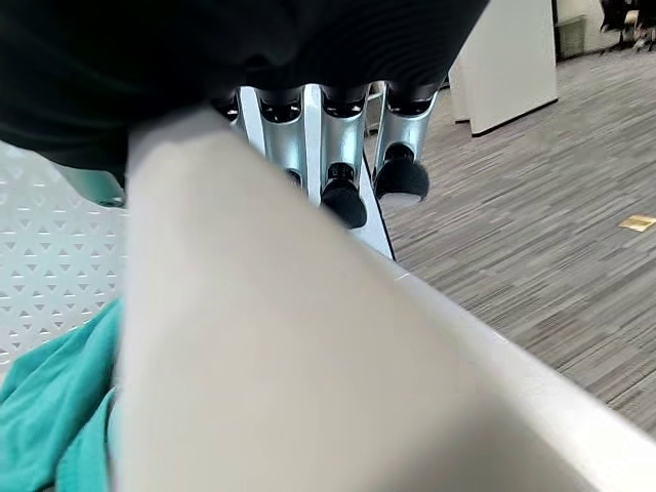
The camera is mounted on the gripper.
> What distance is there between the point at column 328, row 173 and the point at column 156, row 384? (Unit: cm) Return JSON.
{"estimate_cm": 9.7}
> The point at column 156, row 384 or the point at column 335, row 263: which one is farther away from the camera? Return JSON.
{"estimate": "point at column 156, row 384"}
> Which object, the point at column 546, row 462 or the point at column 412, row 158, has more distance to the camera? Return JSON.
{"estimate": "point at column 412, row 158"}
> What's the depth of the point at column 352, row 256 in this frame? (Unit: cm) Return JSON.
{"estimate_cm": 5.0}
